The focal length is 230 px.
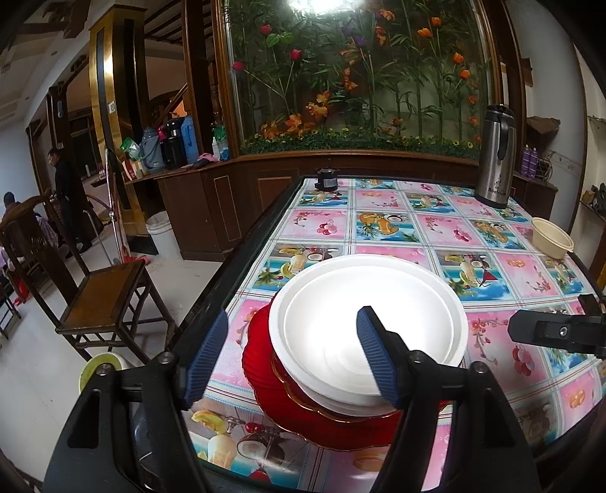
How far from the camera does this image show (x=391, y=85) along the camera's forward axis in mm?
1063

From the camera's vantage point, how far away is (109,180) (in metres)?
1.52

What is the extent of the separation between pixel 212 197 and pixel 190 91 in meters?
0.78

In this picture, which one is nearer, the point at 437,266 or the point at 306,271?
the point at 306,271

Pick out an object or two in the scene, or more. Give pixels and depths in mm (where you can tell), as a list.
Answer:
- fruit-patterned table (383, 228): 445 mm
- wooden chair (102, 296): 741 mm
- beige bowl (551, 237)
- steel thermos (496, 159)
- white bucket (163, 235): 1734 mm

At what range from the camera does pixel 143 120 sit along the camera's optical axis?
1552 millimetres

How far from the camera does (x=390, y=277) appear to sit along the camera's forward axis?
7.82 inches

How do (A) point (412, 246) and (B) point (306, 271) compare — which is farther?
(A) point (412, 246)

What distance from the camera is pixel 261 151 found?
1.42m

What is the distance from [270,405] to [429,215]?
506mm

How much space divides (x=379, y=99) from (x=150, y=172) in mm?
1680

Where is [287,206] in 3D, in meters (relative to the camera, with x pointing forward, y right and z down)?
(0.585, -0.009, -0.108)

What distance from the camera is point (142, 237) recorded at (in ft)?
6.15

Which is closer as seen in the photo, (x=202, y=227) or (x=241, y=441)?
(x=241, y=441)

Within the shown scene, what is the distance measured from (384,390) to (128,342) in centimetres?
93.3

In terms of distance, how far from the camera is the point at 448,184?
0.65m

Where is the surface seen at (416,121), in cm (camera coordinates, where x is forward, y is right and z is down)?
(115.0, 78.2, -79.4)

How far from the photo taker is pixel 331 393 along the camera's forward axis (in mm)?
110
